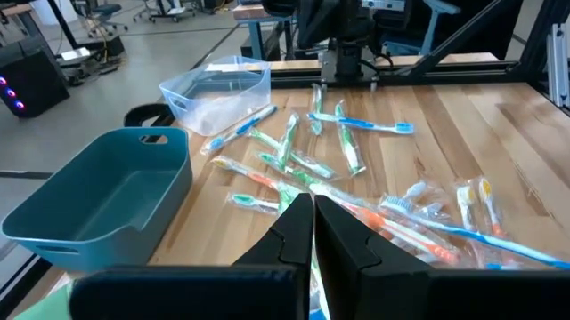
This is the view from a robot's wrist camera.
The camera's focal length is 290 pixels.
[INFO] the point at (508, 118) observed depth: 1.6 ft
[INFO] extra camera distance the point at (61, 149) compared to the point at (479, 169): 6.1 ft
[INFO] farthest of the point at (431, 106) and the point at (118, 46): the point at (118, 46)
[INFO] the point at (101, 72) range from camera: 11.8 ft
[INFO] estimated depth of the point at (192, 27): 16.3 ft
